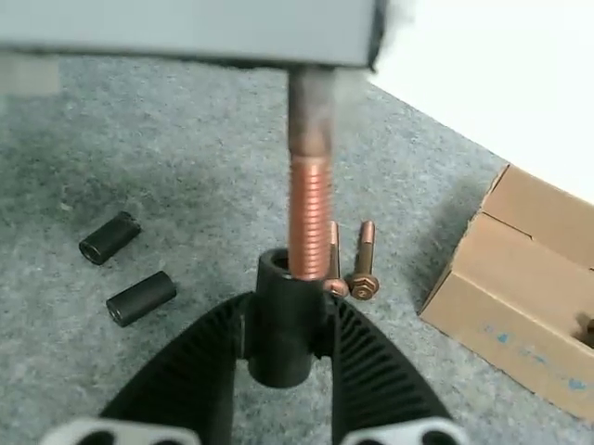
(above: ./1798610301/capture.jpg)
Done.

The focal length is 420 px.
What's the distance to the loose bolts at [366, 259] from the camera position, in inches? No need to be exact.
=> approximately 12 inches
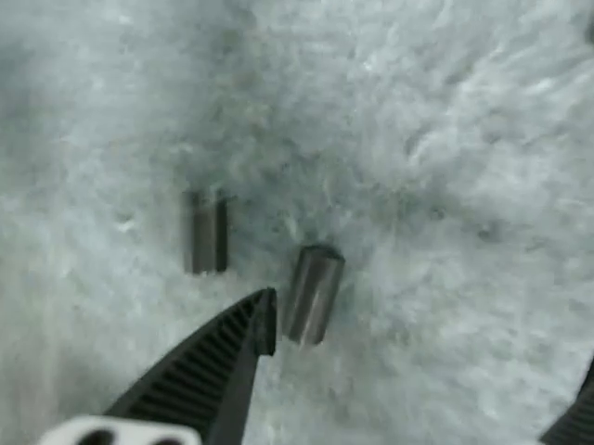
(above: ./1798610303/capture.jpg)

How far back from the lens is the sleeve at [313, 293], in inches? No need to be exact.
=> approximately 6 inches
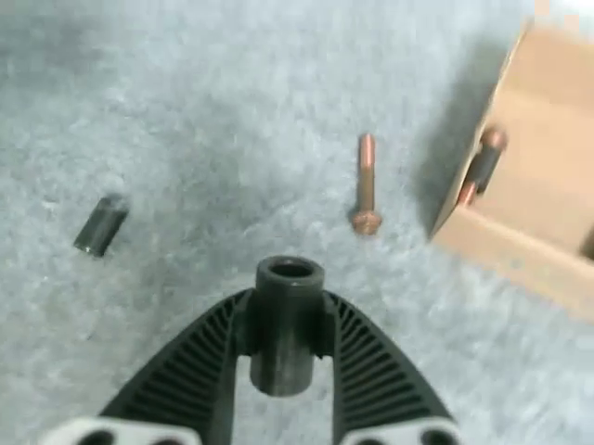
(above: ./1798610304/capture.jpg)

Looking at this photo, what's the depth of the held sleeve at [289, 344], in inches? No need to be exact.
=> approximately 5 inches
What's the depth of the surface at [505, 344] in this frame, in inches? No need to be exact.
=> approximately 10 inches
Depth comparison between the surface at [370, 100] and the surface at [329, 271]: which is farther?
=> the surface at [370, 100]
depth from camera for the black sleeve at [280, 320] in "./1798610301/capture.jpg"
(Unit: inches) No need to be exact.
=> approximately 4 inches
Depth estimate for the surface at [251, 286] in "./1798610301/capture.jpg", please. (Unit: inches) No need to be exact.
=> approximately 10 inches
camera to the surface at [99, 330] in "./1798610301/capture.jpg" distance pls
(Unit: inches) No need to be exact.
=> approximately 9 inches
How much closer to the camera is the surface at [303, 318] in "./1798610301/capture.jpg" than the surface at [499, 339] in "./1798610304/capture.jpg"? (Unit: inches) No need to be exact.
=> 5 inches
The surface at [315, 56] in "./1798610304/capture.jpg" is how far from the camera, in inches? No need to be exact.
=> approximately 13 inches
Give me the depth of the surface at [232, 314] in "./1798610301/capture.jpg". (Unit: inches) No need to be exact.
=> approximately 4 inches
